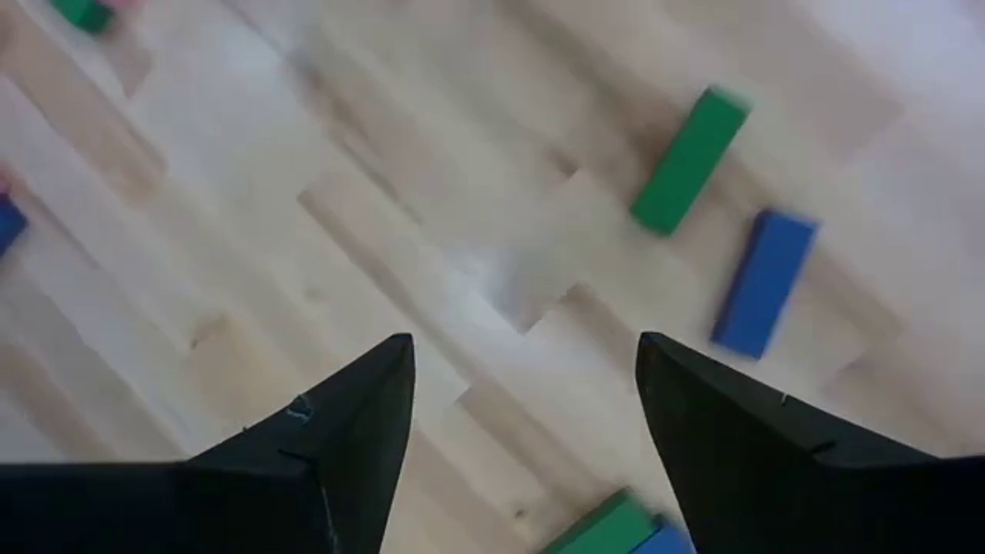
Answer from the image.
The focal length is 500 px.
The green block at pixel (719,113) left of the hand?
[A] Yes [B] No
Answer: B
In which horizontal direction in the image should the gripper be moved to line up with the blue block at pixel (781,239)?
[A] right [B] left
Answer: A
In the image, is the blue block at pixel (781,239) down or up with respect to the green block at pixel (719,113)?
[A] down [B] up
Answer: A
